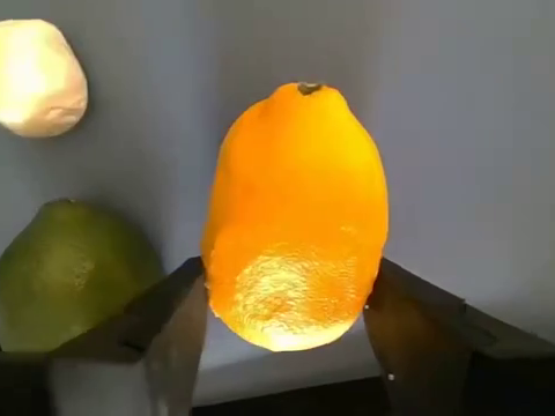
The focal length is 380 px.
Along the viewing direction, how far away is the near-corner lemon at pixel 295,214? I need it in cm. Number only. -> 8.8
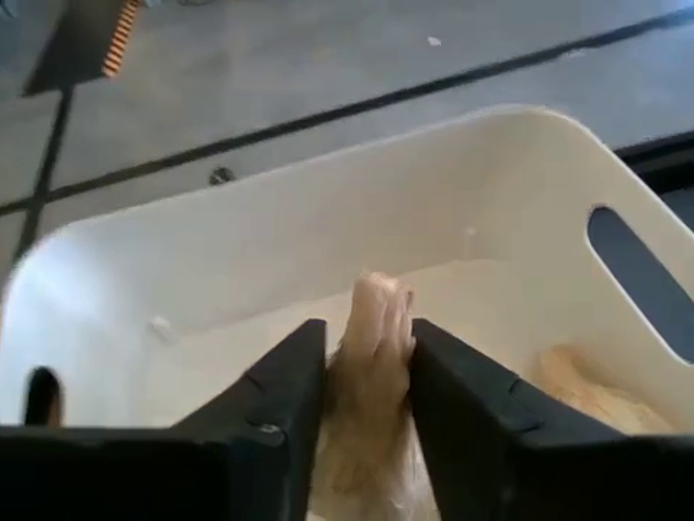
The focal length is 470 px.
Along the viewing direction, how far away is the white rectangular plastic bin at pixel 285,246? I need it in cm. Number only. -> 18.3
